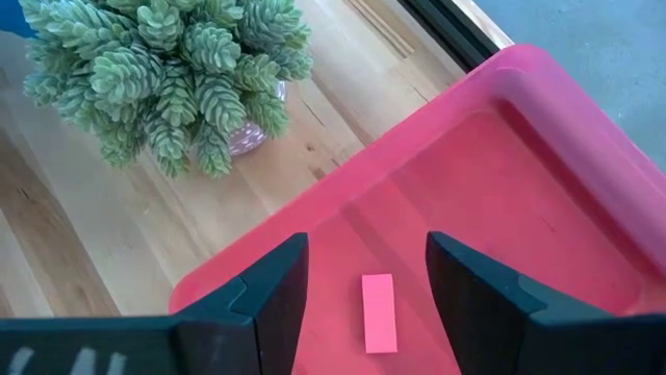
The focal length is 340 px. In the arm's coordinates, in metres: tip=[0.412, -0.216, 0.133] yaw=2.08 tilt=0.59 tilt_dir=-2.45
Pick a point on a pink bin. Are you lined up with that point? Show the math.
Pink bin: at (541, 135)
Going straight down, the gripper lands at: (375, 257)
Gap right in the image ≈ 0.119 m
Gap up in the image ≈ 0.085 m
Image right, in the arm's axes = (cos(yaw), sin(yaw)) = (cos(2.08), sin(2.08)) = (-0.487, 0.873)
Image up, in the arm's axes = (-sin(yaw), cos(yaw)) = (-0.873, -0.487)
Move = gap right · image right + gap up · image up = 0.119 · (-0.487, 0.873) + 0.085 · (-0.873, -0.487) = (-0.132, 0.062) m
New position = tip + move = (0.412, -0.216) + (-0.132, 0.062) = (0.280, -0.154) m
Distance to move = √((-0.132)² + 0.062²) = 0.146 m
Lined up (within 0.02 m)? 0.146 ≥ 0.02, so no
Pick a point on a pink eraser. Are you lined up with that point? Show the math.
Pink eraser: at (379, 313)
Going straight down, the gripper lands at: (375, 257)
Gap right in the image ≈ 0.002 m
Gap up in the image ≈ -0.038 m
Image right, in the arm's axes = (cos(yaw), sin(yaw)) = (cos(2.08), sin(2.08)) = (-0.487, 0.873)
Image up, in the arm's axes = (-sin(yaw), cos(yaw)) = (-0.873, -0.487)
Move = gap right · image right + gap up · image up = 0.002 · (-0.487, 0.873) + (-0.038) · (-0.873, -0.487) = (0.032, 0.020) m
New position = tip + move = (0.412, -0.216) + (0.032, 0.020) = (0.444, -0.196) m
Distance to move = √(0.032² + 0.020²) = 0.038 m
Lined up (within 0.02 m)? 0.038 ≥ 0.02, so no
